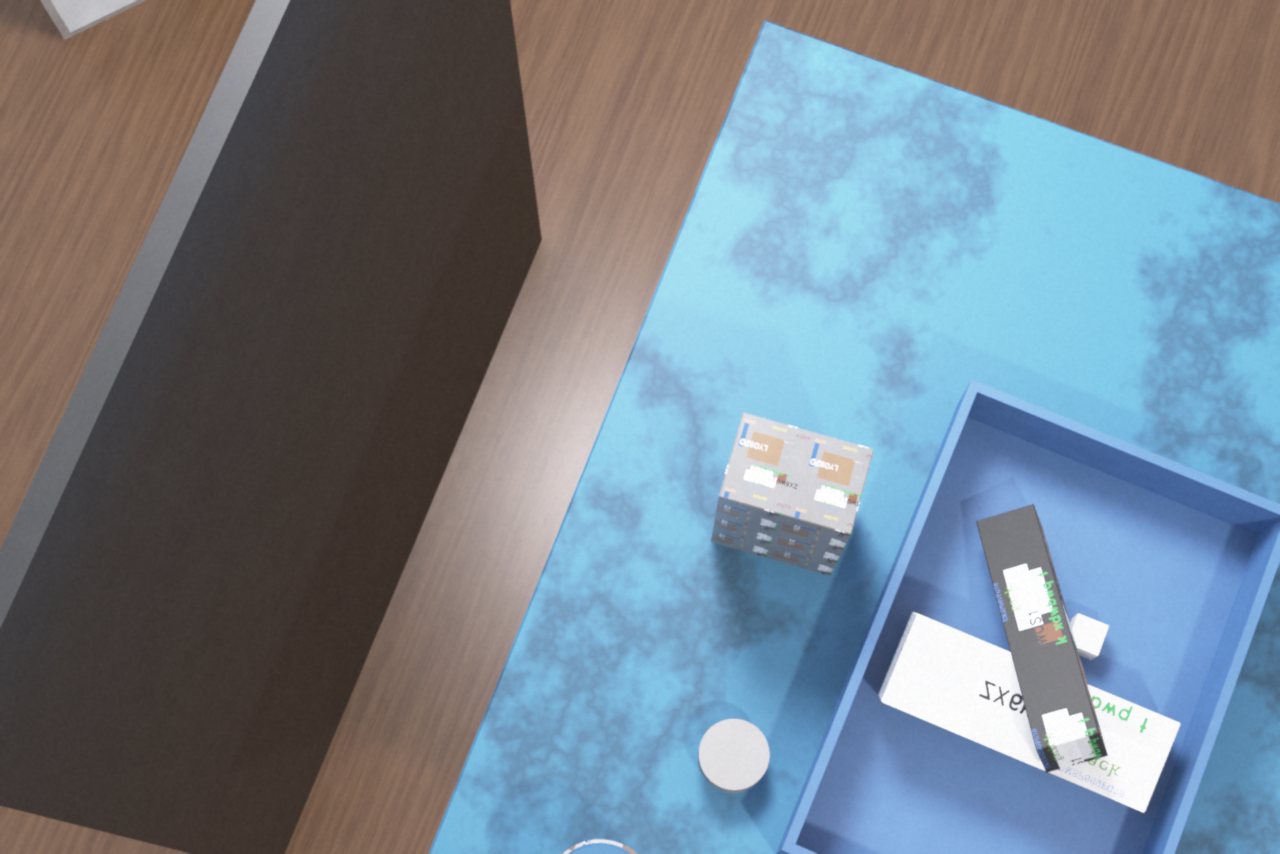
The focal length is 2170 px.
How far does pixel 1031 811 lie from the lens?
1.634 m

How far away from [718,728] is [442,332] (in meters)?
0.746

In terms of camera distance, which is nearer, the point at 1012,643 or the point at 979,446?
the point at 1012,643

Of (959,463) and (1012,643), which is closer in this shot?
(1012,643)

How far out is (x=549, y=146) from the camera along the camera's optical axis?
8.737 feet

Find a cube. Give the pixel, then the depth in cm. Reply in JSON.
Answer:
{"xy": [1088, 635], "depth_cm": 164.1}

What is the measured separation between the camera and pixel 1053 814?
5.358 feet

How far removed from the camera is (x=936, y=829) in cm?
163.0

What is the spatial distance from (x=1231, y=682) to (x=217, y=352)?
0.766m

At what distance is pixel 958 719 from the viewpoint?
62.21 inches

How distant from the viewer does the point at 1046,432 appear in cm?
166.2

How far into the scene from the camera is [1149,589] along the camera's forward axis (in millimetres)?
1675

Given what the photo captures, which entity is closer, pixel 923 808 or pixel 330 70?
pixel 330 70

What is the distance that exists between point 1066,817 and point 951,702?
0.465 ft

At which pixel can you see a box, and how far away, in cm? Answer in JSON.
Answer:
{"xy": [790, 494], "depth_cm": 152.4}

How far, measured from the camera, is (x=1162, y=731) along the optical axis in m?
1.569

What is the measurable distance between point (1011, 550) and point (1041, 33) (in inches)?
48.76

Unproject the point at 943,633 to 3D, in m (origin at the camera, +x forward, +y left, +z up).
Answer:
(1.585, -0.222, -0.151)

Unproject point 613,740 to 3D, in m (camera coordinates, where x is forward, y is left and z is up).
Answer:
(1.649, 0.020, -0.238)
